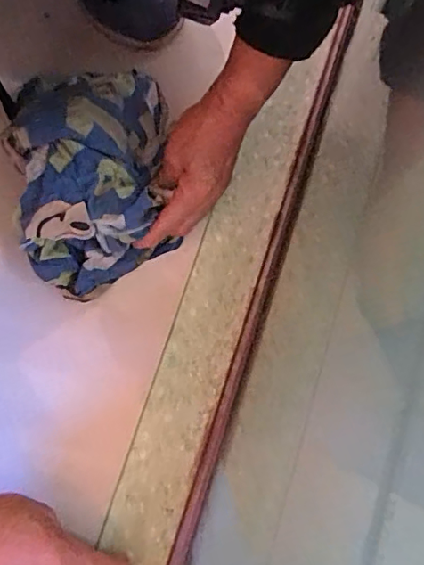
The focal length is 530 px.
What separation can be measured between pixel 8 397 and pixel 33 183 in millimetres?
194

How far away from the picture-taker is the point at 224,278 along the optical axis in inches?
18.55

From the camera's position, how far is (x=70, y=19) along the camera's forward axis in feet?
1.688

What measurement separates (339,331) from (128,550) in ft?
0.816

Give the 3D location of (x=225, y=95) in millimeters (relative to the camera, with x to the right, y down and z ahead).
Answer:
(10, -138, 382)

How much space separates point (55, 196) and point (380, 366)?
307 mm

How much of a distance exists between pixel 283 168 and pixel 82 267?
20.6cm

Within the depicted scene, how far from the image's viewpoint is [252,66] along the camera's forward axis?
372mm

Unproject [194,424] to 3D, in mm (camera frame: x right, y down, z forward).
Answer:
(-15, 119, 448)

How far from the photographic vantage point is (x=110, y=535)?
0.428m

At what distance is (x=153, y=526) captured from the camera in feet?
1.418

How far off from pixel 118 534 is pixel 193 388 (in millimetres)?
129

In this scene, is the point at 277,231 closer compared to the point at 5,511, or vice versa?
the point at 5,511

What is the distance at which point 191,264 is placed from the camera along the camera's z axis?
0.471 metres

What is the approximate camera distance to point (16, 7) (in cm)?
50.8

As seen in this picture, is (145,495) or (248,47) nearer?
(248,47)

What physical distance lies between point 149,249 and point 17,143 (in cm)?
13.7

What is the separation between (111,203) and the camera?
1.280 ft

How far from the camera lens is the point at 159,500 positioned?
436 mm

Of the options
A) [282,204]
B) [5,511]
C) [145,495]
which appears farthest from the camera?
[282,204]

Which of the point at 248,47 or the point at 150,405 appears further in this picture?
the point at 150,405

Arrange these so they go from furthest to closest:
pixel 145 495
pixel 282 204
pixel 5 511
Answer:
pixel 282 204 > pixel 145 495 > pixel 5 511

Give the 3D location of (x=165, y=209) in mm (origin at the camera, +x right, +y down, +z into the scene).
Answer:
(-38, -60, 426)
